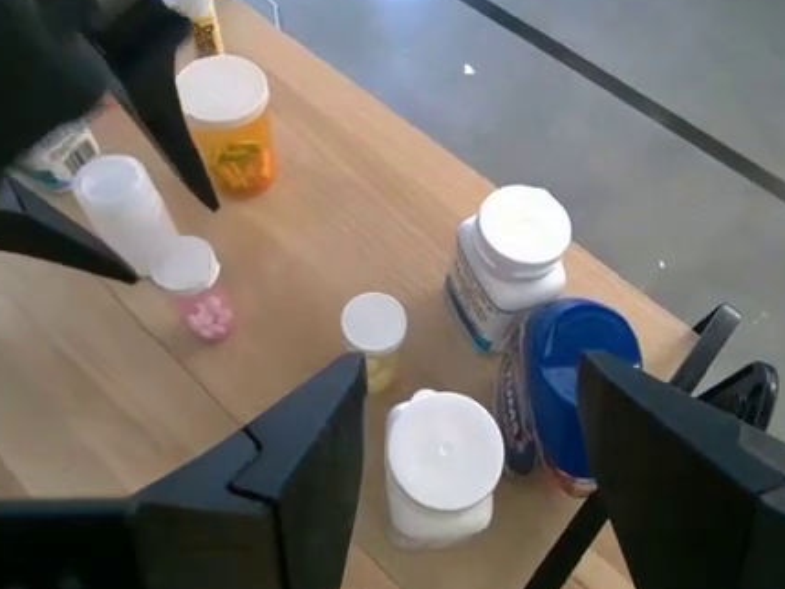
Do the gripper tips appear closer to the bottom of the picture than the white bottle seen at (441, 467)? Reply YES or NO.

NO

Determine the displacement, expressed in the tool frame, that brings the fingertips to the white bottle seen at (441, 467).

left by 0.005 meters / down by 0.069 meters / forward by 0.060 meters

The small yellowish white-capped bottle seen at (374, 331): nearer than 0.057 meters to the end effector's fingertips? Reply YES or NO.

NO

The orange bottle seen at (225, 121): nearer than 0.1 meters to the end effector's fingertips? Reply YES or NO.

NO

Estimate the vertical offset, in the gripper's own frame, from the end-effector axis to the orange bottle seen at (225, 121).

up by 0.025 meters

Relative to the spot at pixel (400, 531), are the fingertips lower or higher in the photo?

higher

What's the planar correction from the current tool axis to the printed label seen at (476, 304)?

right by 0.013 meters / down by 0.052 meters

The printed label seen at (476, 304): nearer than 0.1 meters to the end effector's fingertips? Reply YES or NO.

NO

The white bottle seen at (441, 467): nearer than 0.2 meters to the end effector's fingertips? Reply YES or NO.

YES

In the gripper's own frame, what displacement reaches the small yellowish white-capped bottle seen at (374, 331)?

left by 0.030 meters / down by 0.050 meters / forward by 0.119 meters

